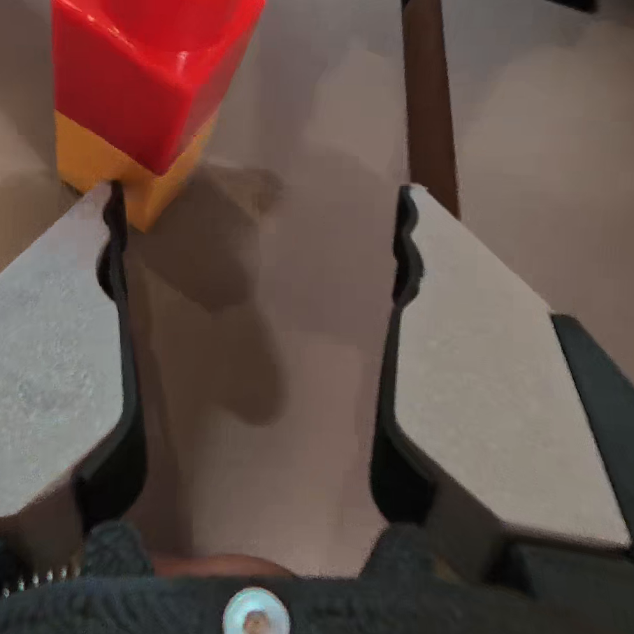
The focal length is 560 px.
Input: Camera distance of pixel (502, 543)?
Output: Roughly 6.8 centimeters from the viewpoint.
Input: Give the 3D distance separating pixel (561, 109) and pixel (502, 543).
Output: Around 23.5 centimeters.
Input: What's the camera depth reading for pixel (250, 493)?
Output: Its depth is about 16.3 centimeters.
Input: Am I right that pixel (110, 168) is closer to the camera than pixel (96, 436), or not?
Output: nope
Input: Does pixel (561, 109) fall at a range of less than 20 centimeters from the camera?
Output: nope
